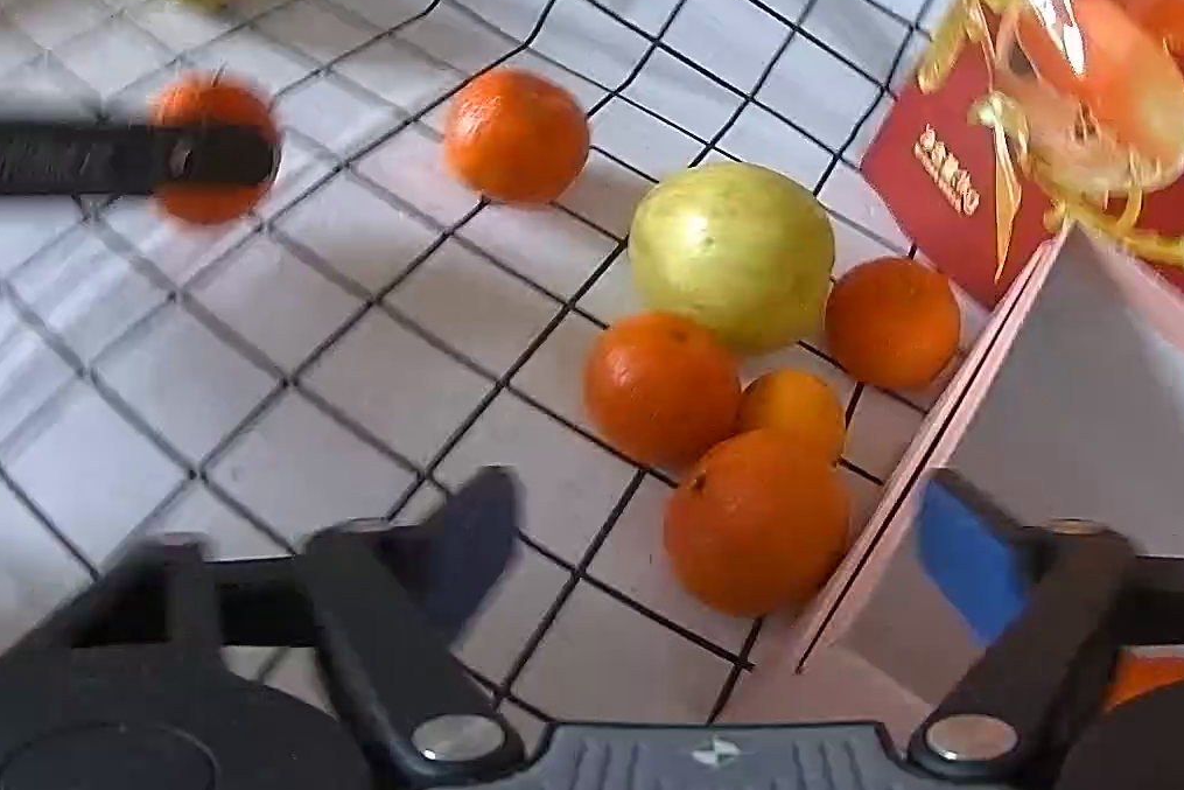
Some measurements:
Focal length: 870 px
The green-yellow guava sits 242 mm from the camera.
In reality, the lone mandarin is 50 mm wide.
Between the pink box at (1147, 426) and the green-yellow guava at (733, 253), the distance is 175 mm.
